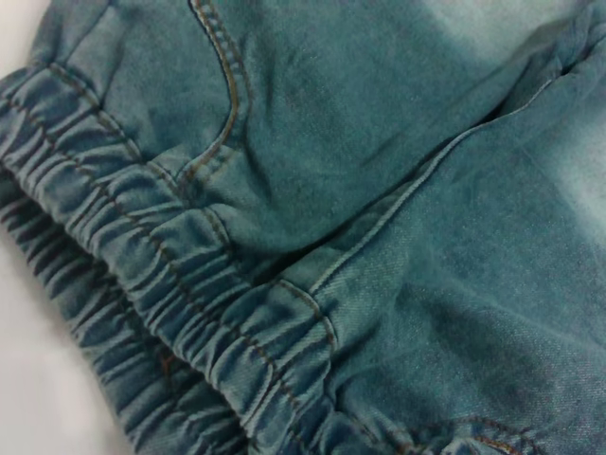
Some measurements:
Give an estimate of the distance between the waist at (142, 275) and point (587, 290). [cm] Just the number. 22.5
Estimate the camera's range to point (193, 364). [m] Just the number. 0.186
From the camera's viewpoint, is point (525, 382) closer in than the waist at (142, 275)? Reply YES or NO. NO
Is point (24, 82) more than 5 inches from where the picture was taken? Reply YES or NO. YES
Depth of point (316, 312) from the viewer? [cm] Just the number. 20.4
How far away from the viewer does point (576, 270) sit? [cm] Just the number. 29.6
